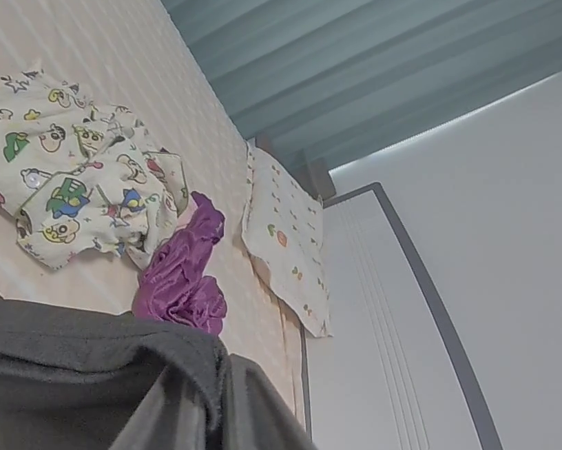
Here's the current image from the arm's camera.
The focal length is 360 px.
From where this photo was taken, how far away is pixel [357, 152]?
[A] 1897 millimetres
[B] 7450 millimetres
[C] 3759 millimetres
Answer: A
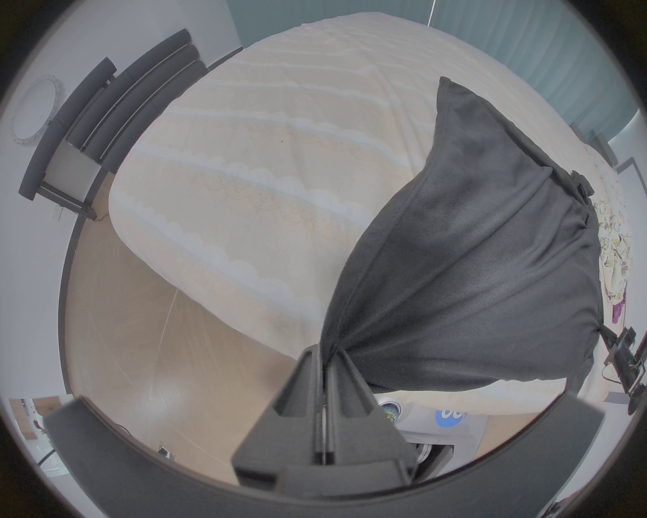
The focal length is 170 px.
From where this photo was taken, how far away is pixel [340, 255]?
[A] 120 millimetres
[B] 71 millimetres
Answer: A
